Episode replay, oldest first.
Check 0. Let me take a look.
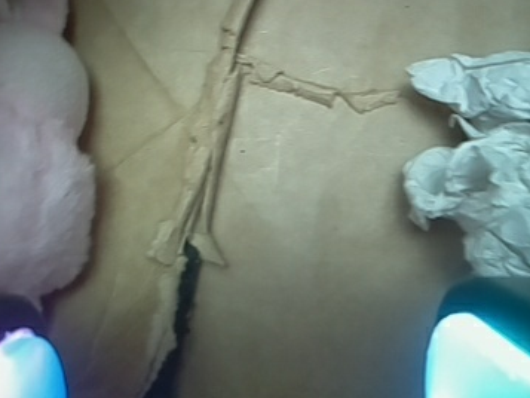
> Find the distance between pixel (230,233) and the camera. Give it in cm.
12.9 centimeters
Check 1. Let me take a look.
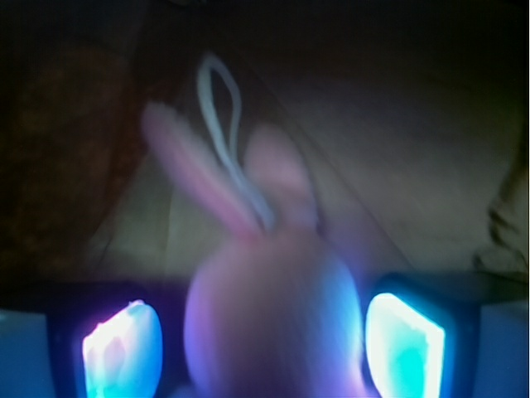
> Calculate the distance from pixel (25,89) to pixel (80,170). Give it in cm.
4.1 centimeters
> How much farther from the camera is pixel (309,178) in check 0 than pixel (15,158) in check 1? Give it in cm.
3.5 centimeters
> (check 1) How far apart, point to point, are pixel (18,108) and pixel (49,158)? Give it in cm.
2.5 centimeters
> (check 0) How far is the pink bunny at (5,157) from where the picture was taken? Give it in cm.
9.3 centimeters
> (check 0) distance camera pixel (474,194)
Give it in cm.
10.1 centimeters
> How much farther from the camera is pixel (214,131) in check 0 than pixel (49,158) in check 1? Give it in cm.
3.4 centimeters
